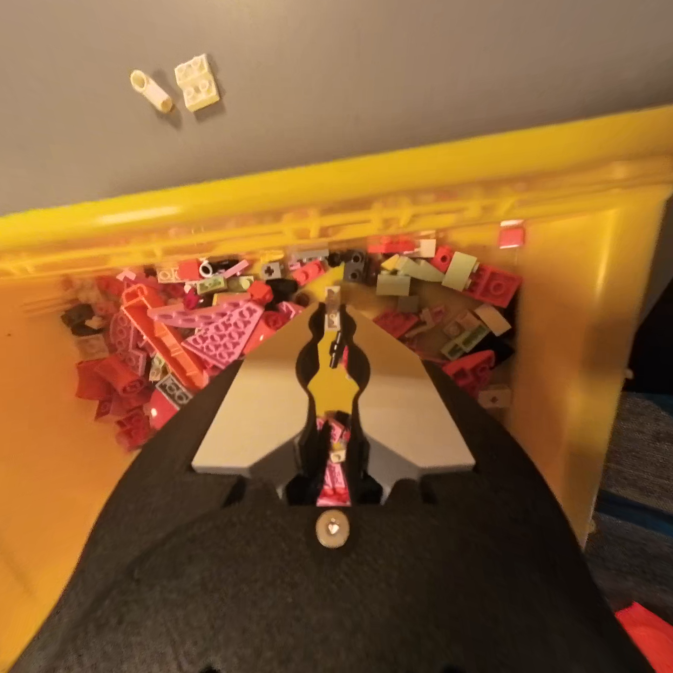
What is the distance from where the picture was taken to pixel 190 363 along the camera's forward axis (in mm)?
170

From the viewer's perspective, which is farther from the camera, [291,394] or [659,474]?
[659,474]

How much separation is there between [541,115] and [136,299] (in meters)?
0.207

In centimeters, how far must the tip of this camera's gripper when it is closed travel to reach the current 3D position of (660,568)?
164.4

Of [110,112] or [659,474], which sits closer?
[110,112]

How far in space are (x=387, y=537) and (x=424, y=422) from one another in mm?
32

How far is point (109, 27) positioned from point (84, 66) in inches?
0.88

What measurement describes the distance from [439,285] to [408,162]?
110mm

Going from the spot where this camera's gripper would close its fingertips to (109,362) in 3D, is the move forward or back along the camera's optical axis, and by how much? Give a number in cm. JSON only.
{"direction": "forward", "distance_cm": 2.2}

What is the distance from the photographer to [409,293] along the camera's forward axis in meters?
0.150

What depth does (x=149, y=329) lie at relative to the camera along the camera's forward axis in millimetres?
159

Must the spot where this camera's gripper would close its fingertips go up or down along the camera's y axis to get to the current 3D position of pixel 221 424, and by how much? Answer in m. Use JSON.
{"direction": "down", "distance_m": 0.038}

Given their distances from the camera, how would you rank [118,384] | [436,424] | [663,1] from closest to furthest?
[436,424] < [663,1] < [118,384]

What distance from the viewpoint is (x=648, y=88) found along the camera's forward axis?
0.365ft

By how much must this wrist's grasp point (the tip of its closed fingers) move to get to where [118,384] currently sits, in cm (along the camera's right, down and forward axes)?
(-13.3, 4.5, 2.0)

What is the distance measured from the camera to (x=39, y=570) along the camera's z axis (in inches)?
5.92

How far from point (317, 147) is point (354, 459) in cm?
17.0

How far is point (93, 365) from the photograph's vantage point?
0.178 metres

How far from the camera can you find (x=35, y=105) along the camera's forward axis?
0.146 m

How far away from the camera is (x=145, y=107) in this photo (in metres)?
0.139

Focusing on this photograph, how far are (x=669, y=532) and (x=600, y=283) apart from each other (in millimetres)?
1492

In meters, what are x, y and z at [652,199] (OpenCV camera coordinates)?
(0.090, -0.039, 0.080)

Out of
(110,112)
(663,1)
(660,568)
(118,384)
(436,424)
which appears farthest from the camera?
(660,568)

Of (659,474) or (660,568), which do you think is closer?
(659,474)

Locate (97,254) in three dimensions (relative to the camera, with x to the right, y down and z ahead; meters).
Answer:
(-0.073, -0.025, 0.086)

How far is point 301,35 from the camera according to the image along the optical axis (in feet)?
0.398

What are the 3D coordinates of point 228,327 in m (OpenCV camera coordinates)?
(-0.058, -0.005, 0.152)
